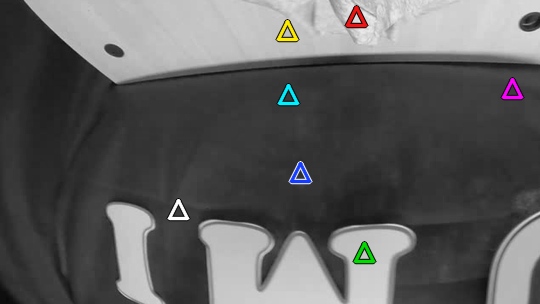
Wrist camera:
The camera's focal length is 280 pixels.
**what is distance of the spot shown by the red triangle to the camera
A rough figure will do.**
13cm.

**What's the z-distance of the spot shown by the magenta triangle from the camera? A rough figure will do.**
32cm.

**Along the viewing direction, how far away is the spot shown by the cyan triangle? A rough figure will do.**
46cm.

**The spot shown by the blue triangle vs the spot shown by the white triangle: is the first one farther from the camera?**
No.

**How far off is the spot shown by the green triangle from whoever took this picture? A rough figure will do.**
34cm.

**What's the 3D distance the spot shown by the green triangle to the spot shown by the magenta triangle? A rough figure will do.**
40cm.

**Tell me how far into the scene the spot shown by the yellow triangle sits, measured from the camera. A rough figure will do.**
40cm.

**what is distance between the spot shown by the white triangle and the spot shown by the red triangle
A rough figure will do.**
46cm.

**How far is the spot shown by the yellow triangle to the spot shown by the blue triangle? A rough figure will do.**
26cm.

